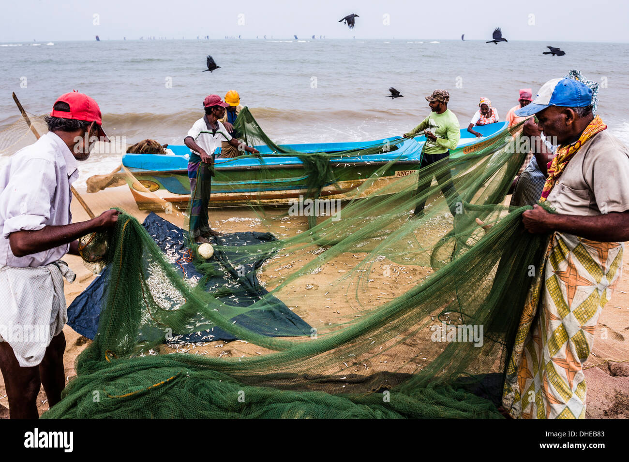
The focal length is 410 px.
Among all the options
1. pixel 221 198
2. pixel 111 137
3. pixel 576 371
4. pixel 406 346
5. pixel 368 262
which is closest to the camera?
pixel 576 371

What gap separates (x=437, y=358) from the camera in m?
2.53

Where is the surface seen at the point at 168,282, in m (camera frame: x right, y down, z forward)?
(-0.99, 0.35, 2.79)

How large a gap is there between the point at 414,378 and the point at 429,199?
1.49 meters

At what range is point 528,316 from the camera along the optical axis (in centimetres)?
238

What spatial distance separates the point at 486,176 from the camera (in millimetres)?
3254

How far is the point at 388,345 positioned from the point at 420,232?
0.93 metres

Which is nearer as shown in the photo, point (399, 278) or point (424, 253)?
point (424, 253)

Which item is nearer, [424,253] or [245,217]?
[424,253]

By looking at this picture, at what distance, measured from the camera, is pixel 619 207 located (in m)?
1.92

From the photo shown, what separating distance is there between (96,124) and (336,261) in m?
3.04

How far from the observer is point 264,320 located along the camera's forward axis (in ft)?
11.8

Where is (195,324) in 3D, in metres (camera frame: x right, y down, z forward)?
(-0.83, 0.65, 2.91)

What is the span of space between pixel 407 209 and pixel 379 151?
3.27 meters

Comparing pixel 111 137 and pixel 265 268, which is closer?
pixel 265 268

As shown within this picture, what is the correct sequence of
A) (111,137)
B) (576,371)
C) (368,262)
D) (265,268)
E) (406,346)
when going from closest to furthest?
(576,371)
(406,346)
(368,262)
(265,268)
(111,137)

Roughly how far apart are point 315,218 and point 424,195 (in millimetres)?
2750

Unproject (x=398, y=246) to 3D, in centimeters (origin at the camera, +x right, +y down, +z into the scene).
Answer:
(62, 12, 305)

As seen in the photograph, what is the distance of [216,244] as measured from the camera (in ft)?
17.3

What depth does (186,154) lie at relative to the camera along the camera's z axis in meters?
7.82

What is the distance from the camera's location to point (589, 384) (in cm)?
309

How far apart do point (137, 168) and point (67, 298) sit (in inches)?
120

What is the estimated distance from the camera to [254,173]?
676 cm
